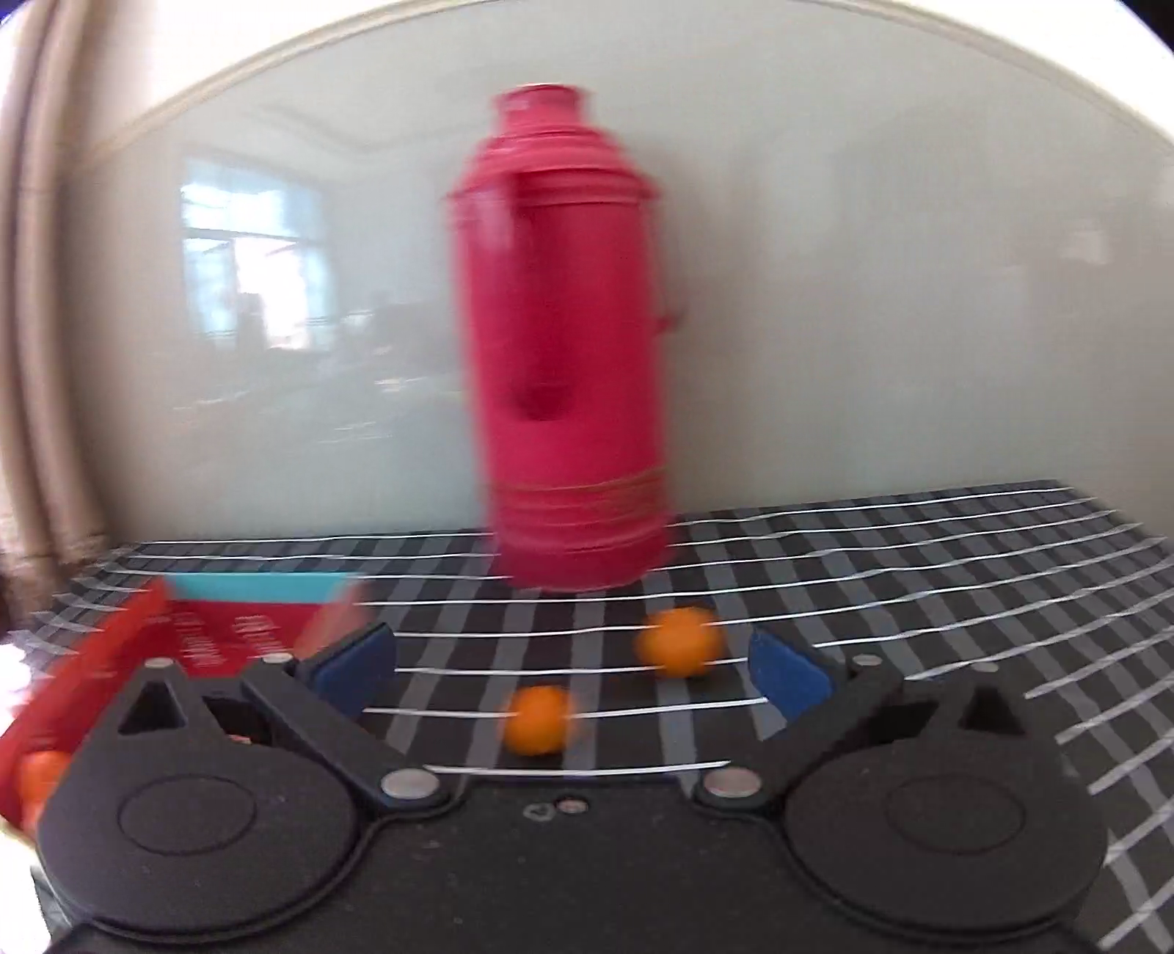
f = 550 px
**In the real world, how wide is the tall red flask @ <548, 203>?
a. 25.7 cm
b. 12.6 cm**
b

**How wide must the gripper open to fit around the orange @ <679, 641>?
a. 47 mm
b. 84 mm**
a

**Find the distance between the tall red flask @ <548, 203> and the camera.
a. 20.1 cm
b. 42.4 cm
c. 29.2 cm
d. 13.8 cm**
c

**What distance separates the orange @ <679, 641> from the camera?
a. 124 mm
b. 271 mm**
b

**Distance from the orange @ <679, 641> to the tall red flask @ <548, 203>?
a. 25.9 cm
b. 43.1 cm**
a

